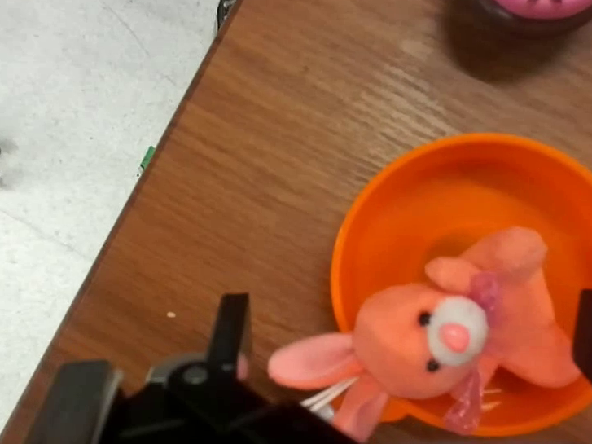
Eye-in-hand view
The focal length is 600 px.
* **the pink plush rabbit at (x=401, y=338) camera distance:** 16.4cm
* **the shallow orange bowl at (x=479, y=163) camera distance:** 19.1cm
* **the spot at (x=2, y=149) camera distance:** 104.1cm
